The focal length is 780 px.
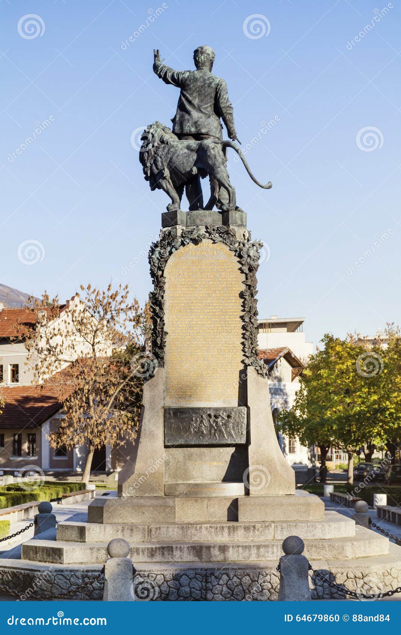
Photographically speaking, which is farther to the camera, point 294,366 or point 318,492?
point 294,366

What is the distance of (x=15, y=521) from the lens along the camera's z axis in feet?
87.8

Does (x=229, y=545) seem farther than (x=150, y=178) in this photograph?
No

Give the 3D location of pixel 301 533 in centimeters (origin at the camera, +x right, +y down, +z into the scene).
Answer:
(169, 361, 1295)

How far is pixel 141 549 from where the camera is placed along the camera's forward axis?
12281mm

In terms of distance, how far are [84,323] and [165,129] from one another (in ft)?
78.8

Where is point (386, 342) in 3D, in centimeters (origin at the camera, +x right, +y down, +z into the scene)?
(1603, 216, 6706)

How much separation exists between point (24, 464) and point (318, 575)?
4190 centimetres

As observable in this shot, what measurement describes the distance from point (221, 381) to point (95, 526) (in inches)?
142

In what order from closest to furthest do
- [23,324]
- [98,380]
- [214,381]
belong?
[214,381], [98,380], [23,324]

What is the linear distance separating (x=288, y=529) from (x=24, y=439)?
40343 millimetres

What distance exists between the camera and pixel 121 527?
12812 mm

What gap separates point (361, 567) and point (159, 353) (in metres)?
5.31

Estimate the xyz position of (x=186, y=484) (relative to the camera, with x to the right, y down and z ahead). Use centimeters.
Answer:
(-24, 302, 1405)

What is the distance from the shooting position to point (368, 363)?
45.6m

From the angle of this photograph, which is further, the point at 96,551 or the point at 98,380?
the point at 98,380

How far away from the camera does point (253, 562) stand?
12.1m

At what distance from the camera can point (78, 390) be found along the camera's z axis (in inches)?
1567

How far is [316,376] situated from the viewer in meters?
47.0

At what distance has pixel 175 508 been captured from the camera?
43.7ft

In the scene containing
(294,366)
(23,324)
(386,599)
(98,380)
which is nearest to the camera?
(386,599)

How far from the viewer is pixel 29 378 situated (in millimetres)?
55188

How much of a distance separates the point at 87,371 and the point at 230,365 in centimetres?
2511
